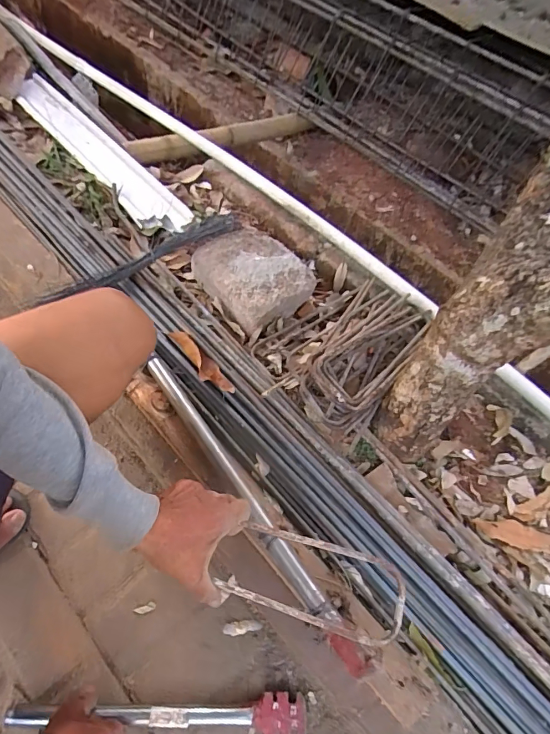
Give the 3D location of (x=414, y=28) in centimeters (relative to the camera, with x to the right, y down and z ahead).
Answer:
(33.5, -84.2, 125.0)

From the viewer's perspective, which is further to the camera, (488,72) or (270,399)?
(488,72)

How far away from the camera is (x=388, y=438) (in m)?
0.701

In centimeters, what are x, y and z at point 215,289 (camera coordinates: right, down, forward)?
(-12.0, -13.6, 81.4)

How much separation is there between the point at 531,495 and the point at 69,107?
1232 millimetres

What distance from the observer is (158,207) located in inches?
34.95

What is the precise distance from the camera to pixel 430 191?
52.46 inches

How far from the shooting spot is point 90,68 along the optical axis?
41.25 inches

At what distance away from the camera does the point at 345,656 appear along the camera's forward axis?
45.1 centimetres

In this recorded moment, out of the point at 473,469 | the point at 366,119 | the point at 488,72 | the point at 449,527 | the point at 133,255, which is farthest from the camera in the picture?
the point at 366,119

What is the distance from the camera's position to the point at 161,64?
142.8 cm

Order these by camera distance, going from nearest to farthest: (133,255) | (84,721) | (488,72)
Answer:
1. (84,721)
2. (133,255)
3. (488,72)

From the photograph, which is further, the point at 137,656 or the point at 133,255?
the point at 133,255

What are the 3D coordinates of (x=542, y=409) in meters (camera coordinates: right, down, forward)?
(0.445, 0.083, 0.785)

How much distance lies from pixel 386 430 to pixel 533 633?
13.60 inches

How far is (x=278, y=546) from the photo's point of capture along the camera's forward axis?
51.3 centimetres

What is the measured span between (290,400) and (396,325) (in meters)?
0.238

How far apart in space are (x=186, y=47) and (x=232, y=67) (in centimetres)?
17.4

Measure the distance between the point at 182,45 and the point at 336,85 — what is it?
1.629 ft

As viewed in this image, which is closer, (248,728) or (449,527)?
(248,728)

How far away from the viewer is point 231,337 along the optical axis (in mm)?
790

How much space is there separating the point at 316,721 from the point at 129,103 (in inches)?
49.65

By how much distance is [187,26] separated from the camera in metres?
1.377
